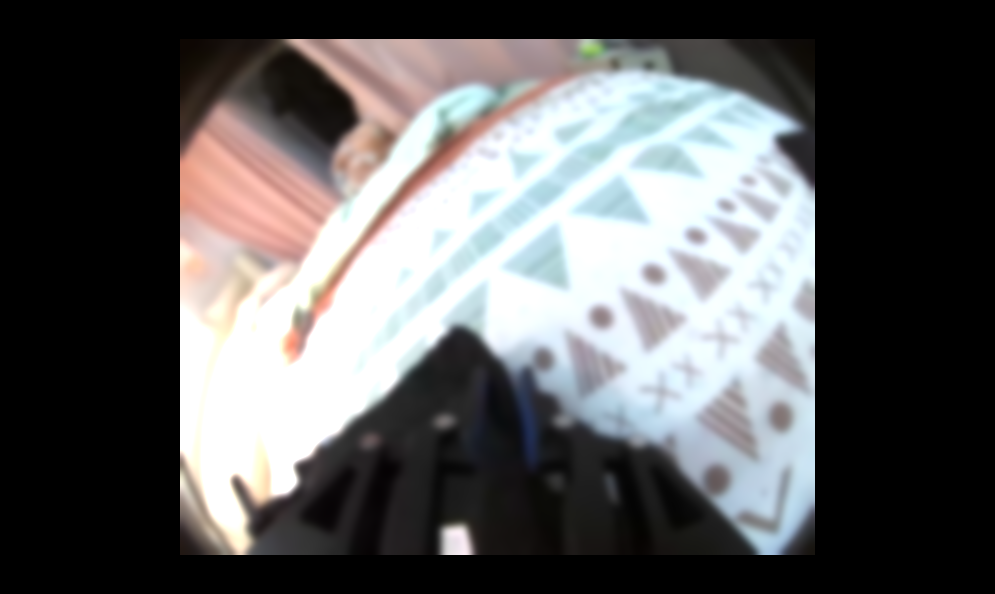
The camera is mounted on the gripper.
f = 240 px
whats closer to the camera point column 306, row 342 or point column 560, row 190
Point column 560, row 190.
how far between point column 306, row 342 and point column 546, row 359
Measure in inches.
31.2 inches.
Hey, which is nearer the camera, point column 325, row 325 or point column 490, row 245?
Point column 490, row 245.
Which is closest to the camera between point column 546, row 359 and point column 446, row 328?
Point column 546, row 359.
